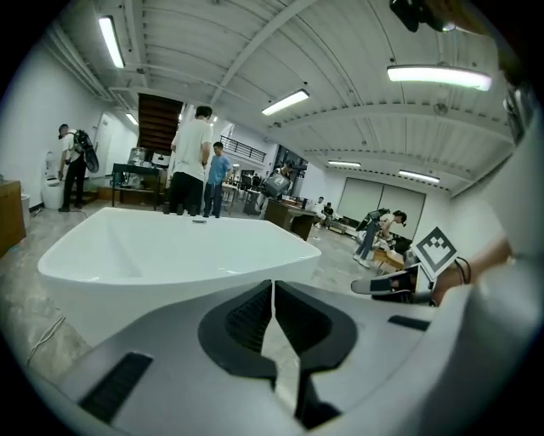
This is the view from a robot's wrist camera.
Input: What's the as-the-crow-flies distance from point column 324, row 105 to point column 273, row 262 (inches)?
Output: 121.7 in
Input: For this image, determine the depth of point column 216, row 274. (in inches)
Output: 16.9 in
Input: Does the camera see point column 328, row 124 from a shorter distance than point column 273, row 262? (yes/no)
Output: no
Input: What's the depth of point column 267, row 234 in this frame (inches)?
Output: 39.8 in
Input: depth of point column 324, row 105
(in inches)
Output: 79.9 in
